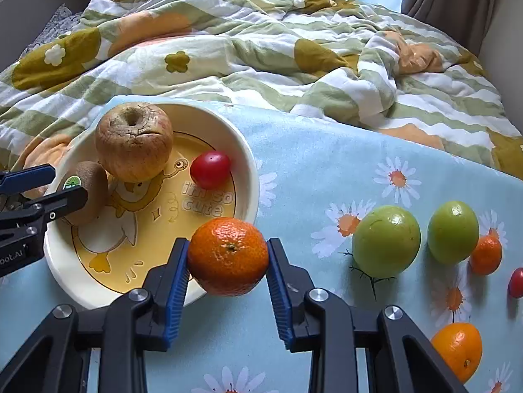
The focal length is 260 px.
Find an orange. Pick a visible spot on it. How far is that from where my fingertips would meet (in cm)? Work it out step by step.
Where the fingertips would meet: pixel (227, 252), depth ~ 12.9 cm
Orange: pixel (228, 255), depth ~ 10.0 cm
Ahead = object depth - fingertip depth = 10.0 - 12.9 = -2.9 cm
Right of the fingertips ~ 0.0 cm
Down from the fingertips ~ -0.7 cm
Total distance = sqrt(ahead**2 + right**2 + down**2) = sqrt((-2.9)**2 + 0.0**2 + (-0.7)**2) = 3.0 cm
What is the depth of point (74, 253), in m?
0.199
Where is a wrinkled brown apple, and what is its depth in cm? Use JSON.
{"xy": [133, 135], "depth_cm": 18.5}
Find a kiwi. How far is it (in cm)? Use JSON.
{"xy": [89, 174], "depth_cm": 20.8}
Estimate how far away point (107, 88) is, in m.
0.591
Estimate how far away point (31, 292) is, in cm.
19.1
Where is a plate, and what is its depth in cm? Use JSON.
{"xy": [100, 259], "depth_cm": 19.8}
